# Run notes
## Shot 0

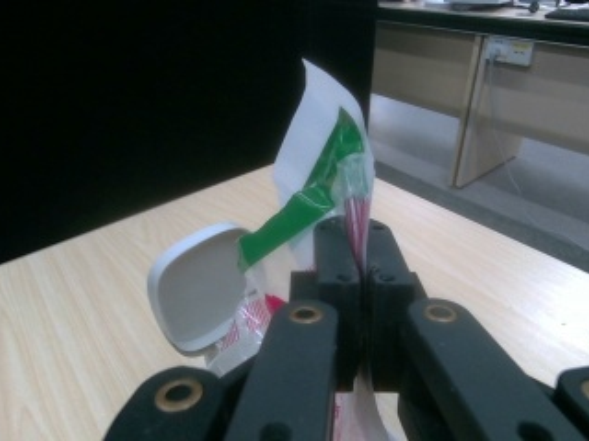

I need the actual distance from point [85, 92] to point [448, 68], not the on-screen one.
approximately 59.2 in
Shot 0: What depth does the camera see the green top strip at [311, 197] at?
approximately 5.2 in
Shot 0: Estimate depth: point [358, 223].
approximately 3.7 in
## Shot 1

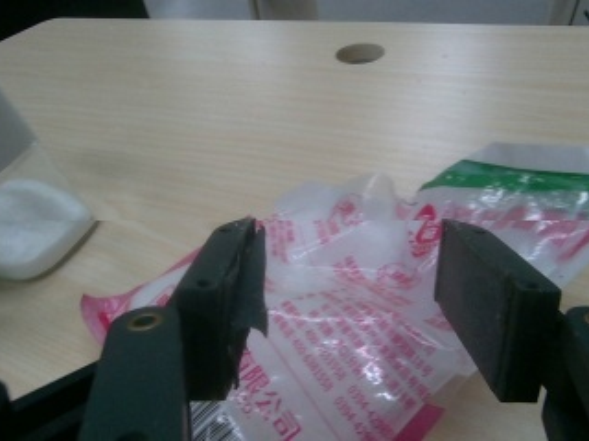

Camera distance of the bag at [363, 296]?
approximately 5.9 in
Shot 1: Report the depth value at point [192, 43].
approximately 19.4 in
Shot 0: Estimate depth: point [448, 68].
approximately 68.6 in
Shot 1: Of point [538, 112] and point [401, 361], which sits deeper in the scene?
point [538, 112]
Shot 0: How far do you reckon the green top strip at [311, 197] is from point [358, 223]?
approximately 1.5 in
